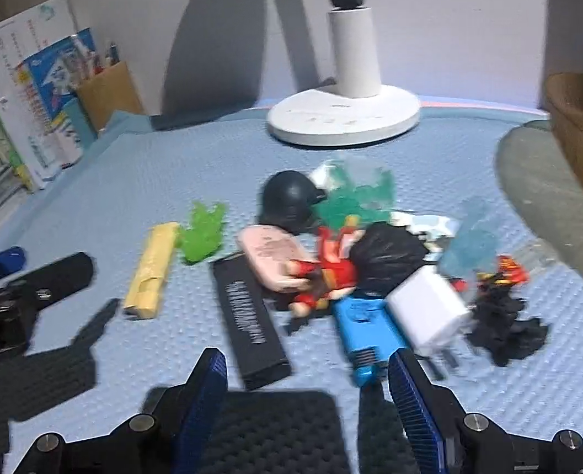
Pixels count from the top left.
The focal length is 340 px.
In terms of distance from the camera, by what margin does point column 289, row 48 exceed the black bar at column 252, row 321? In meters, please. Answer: approx. 0.244 m
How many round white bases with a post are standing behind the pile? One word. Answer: One
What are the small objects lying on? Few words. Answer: A pale blue tabletop
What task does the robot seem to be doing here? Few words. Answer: Picking up or sorting small objects
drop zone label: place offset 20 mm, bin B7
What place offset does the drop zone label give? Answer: 20 mm
